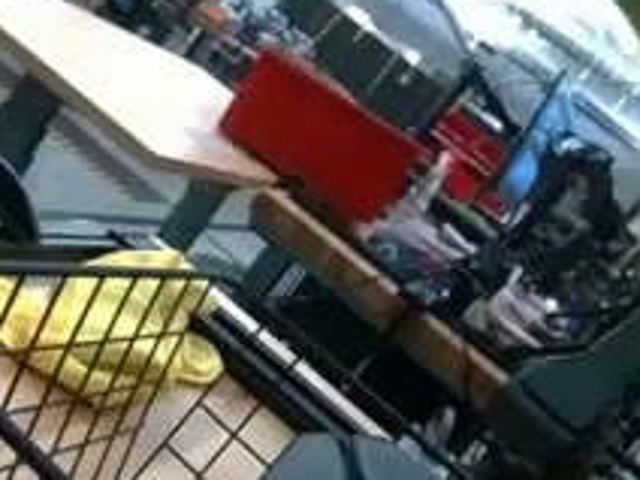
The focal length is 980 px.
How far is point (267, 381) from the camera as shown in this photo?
0.780 meters

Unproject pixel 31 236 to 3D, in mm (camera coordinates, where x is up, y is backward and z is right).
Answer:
(2, -671, -201)

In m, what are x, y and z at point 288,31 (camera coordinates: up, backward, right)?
(1.026, -4.957, -0.166)

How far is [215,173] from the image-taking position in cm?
173.8

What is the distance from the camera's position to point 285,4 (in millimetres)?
4964

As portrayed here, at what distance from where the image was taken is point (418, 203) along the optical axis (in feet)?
8.029

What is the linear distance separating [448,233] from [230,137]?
580 millimetres

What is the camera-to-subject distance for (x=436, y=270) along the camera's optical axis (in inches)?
83.38

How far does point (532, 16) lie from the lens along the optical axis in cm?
484.1

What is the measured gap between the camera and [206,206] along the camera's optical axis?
249.2cm

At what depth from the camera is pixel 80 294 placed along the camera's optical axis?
66.1cm

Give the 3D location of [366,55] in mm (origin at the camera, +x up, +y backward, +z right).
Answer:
(892, -4900, 220)

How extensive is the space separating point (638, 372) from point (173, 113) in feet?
4.460

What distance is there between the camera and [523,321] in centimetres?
206.2

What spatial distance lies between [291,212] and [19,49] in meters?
0.594
